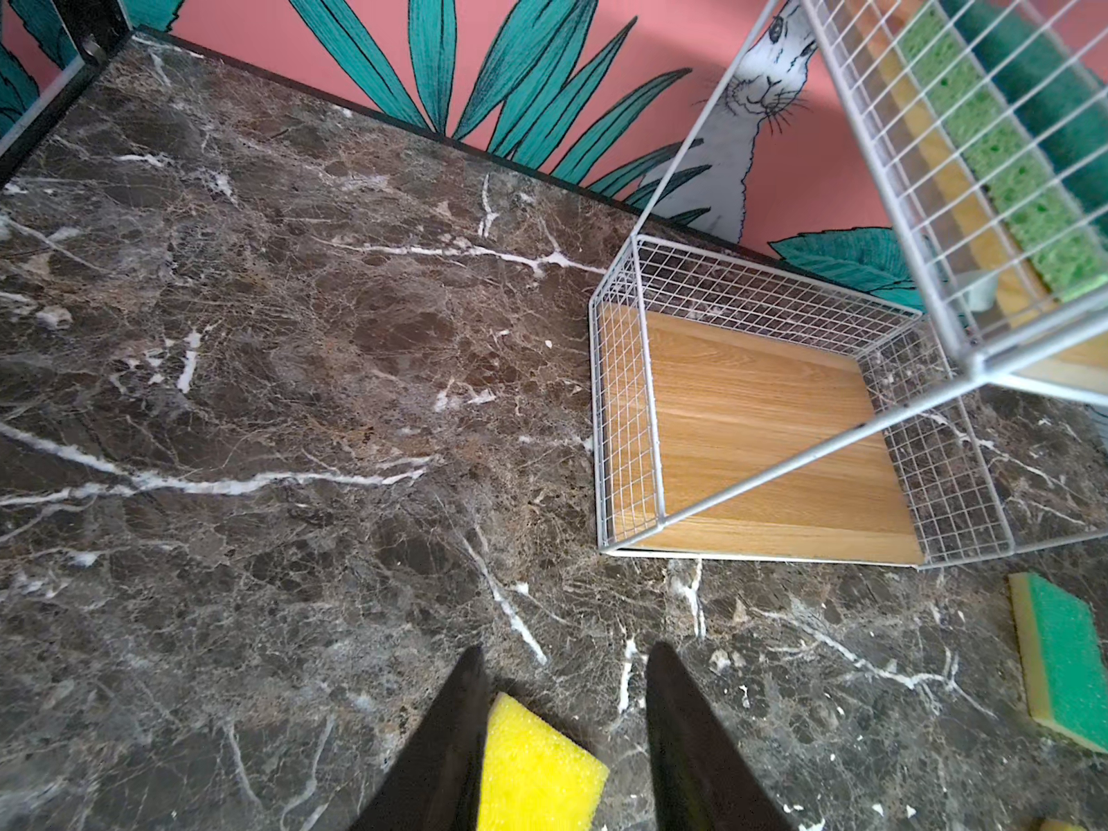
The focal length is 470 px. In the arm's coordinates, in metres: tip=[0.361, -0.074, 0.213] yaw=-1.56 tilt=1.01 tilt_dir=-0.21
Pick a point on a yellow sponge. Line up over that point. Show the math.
Yellow sponge: pixel (542, 780)
Going straight down, the gripper lands at: (436, 676)
Offset right in the picture ≈ 0.057 m
Offset up in the picture ≈ -0.045 m
Picture right, in the arm's axes = (cos(yaw), sin(yaw)) = (cos(-1.56), sin(-1.56)) = (0.011, -1.000)
Picture up, in the arm's axes = (-sin(yaw), cos(yaw)) = (1.000, 0.011)
Move = offset right × picture right + offset up × picture up = 0.057 × (0.011, -1.000) + (-0.045) × (1.000, 0.011) = (-0.044, -0.057) m
Target = tip + move = (0.361, -0.074) + (-0.044, -0.057) = (0.317, -0.131) m
Length of the move = √((-0.044)² + (-0.057)²) = 0.072 m
Already lined up (within 0.02 m)? 0.072 ≥ 0.02, so no
